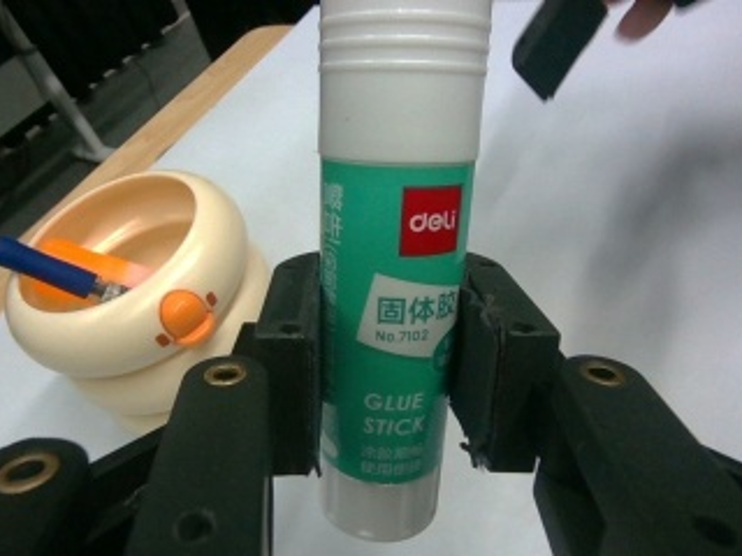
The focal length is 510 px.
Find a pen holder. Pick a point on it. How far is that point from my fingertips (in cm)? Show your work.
Where the fingertips would meet: pixel (378, 311), depth ≈ 11.4 cm
Pen holder: pixel (161, 221), depth ≈ 25.3 cm
Forward = object depth − fingertip depth = 25.3 − 11.4 = 13.9 cm
Right of the fingertips ≈ -9.8 cm
Down from the fingertips ≈ -3.6 cm
Total distance = √(forward² + right² + down²) = √(13.9² + (-9.8)² + (-3.6)²) = 17.4 cm
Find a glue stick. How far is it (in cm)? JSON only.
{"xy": [402, 47], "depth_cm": 7.4}
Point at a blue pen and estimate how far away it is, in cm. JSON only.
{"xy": [3, 251], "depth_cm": 19.4}
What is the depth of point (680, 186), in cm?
27.7
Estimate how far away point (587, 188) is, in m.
0.29
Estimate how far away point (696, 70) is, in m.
0.34
